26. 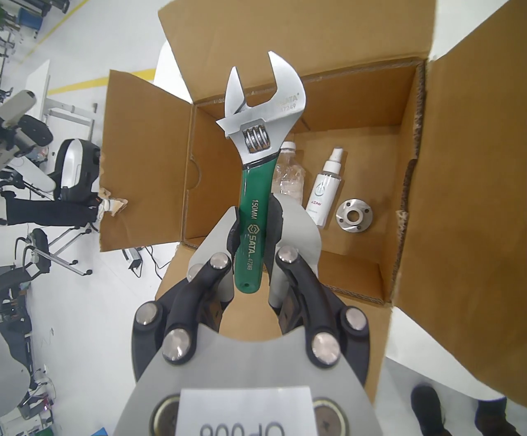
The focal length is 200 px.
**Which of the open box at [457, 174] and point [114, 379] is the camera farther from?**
Point [114, 379] is the farther one.

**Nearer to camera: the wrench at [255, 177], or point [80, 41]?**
Going with the wrench at [255, 177].

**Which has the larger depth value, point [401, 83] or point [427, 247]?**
Looks like point [401, 83].

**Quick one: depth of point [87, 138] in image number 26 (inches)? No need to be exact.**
Looks like 82 in.

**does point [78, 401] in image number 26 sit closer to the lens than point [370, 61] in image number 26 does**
No

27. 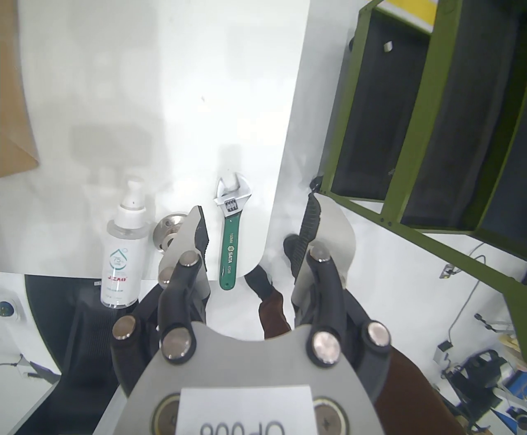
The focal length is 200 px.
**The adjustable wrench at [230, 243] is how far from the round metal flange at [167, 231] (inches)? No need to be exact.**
3 in or so.

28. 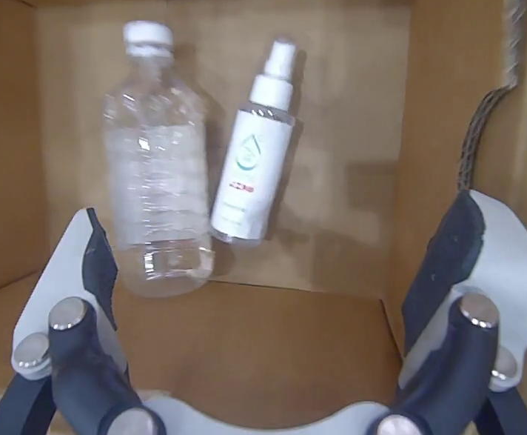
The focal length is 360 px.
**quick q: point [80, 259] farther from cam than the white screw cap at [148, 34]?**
No

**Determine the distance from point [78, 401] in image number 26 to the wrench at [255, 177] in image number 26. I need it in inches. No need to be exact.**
157 in or so.

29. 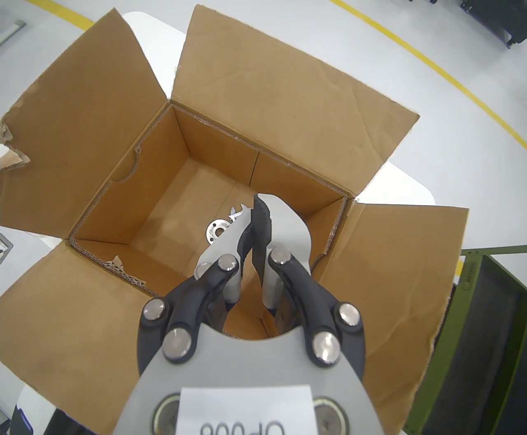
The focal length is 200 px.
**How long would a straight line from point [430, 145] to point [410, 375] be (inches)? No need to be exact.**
I get 68 in.

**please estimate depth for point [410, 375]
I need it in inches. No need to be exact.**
6 in from the camera.

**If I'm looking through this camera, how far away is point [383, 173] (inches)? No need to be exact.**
Its depth is about 19 in.

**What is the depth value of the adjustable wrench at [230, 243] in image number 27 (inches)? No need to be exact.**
The depth is 9 in.

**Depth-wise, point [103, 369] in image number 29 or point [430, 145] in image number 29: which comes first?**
That's point [103, 369] in image number 29.

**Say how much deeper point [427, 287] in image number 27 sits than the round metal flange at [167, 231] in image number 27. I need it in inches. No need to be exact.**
The gap is 45 in.

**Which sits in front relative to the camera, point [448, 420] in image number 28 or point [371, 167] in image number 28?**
Pretty sure it's point [448, 420] in image number 28.

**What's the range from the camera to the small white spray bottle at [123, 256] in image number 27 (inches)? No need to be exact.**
8 in, roughly.

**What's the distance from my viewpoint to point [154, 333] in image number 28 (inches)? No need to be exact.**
9 in or so.

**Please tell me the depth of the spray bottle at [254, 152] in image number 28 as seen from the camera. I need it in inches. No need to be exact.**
The spray bottle at [254, 152] in image number 28 sits about 8 in away.

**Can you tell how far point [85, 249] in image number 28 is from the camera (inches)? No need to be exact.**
I'd say 4 in.

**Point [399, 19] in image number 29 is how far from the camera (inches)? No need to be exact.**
Maybe 62 in.

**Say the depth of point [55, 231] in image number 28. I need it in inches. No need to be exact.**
13 in.

